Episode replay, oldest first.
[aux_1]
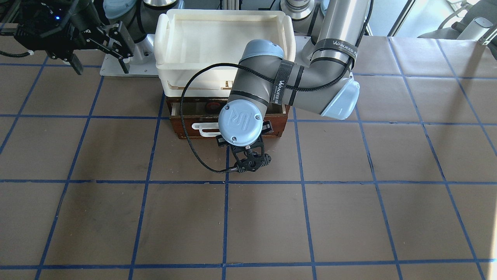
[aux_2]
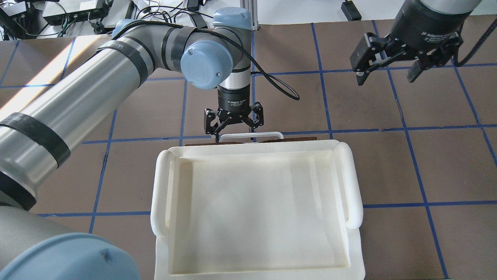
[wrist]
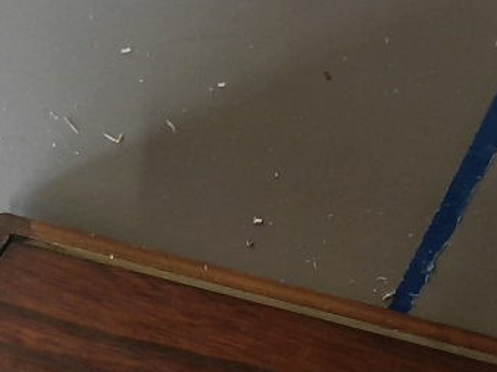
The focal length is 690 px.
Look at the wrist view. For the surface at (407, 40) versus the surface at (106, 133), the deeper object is the surface at (106, 133).
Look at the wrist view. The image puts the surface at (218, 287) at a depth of 29.2 cm.
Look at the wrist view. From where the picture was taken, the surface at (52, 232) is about 29.6 cm away.
